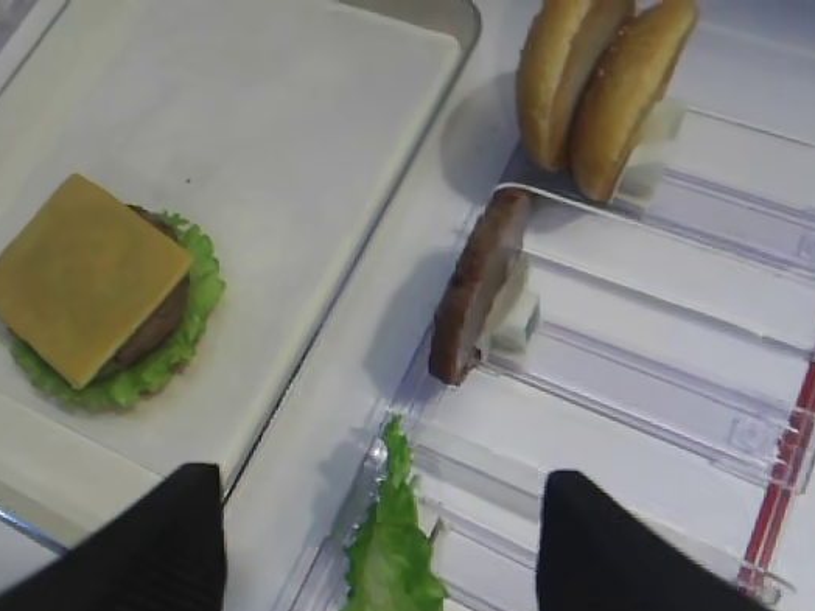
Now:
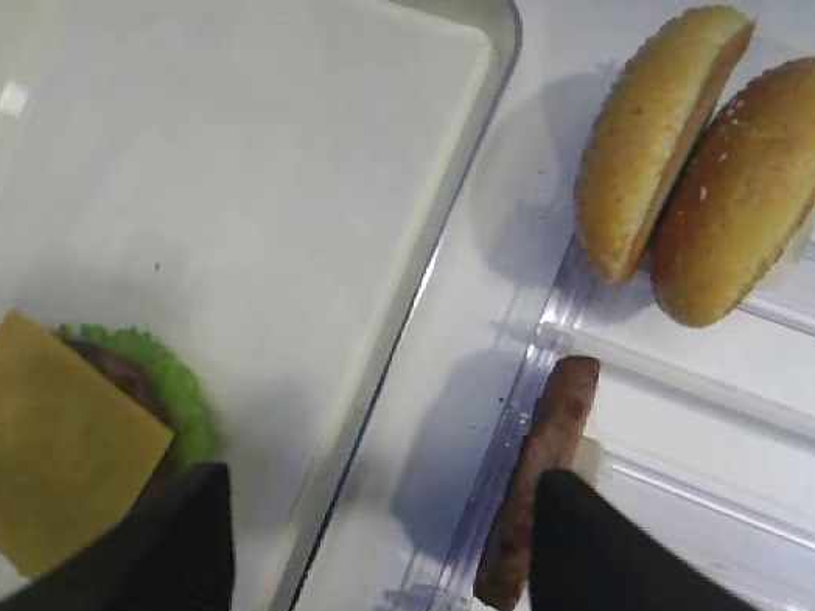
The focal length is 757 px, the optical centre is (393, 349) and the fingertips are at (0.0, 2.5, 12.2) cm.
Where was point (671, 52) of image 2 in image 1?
out of view
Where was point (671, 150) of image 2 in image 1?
[577, 27]
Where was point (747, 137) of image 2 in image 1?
[629, 34]
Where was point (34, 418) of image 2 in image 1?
[80, 248]
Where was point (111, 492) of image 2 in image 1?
[135, 301]
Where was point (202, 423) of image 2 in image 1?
[214, 276]
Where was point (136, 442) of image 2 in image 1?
[162, 265]
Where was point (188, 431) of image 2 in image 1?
[202, 279]
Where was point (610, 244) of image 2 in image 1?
[538, 99]
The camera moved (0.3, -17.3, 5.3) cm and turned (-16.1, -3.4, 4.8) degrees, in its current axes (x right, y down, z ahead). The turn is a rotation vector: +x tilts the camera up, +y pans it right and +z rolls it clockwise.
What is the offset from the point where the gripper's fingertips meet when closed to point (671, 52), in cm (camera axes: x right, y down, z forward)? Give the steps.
Match in image 1: out of view, so can't triangulate
Depth by eye ≈ 22.4 cm
Right of the camera ≈ 8.1 cm
Down from the camera ≈ -8.7 cm
Offset = (right, down, depth) - fingertips = (8.1, -8.7, 22.4) - (0.0, 2.5, 12.2) = (8.1, -11.2, 10.2) cm
Is that point where the fingertips would close? no
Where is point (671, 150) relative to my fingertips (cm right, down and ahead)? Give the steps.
Match in image 1: (577, 27)
Lens distortion: small
Without the rotation = (577, 27) rotated by (16.1, 3.4, -4.8) degrees = (622, -297)
Disparity in y = -297 - 150 = -447 px
Pixels from centre = -297 - 349 = -646 px
Depth = (focal length * move down - pixels from centre * move ahead) / disparity = (757 * (-17.3) - (-646) * 5.3) / (-447) = (-13096.1 - (-3423.8)) / (-447) = -9672.3 / (-447) = 21.6 cm
Right of the camera = (x - centre x) * depth / focal length = (671 - 393) * 21.6 / 757 = 7.9 cm
Down from the camera = (y - centre y) * depth / focal length = (150 - 349) * 21.6 / 757 = -5.7 cm
Offset = (right, down, depth) - fingertips = (7.9, -5.7, 21.6) - (0.0, 2.5, 12.2) = (7.9, -8.2, 9.4) cm
Is that point where the fingertips would close? no
